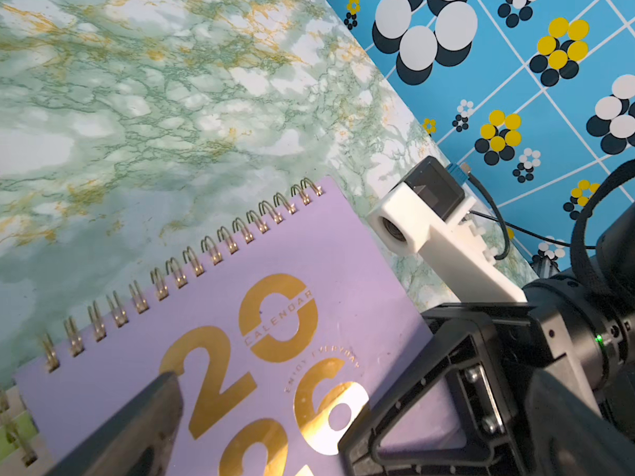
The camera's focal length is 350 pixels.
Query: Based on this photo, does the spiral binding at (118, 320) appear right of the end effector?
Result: no
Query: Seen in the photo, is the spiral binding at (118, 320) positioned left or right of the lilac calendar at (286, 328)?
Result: left
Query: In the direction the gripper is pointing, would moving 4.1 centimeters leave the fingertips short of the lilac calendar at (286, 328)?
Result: yes
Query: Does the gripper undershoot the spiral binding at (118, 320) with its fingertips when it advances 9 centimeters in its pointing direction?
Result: no
